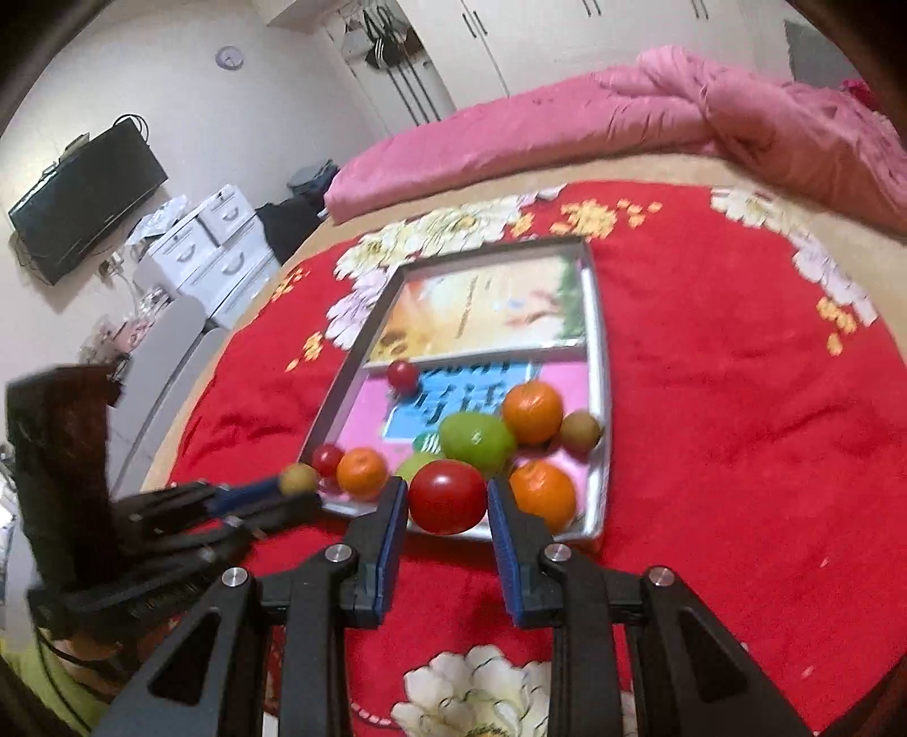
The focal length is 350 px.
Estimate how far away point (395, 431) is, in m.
0.282
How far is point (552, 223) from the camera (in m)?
0.383
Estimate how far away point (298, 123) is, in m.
1.824
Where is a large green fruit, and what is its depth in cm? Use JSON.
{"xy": [477, 439], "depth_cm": 20.3}
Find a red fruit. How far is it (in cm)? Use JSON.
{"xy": [448, 497], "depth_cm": 11.5}
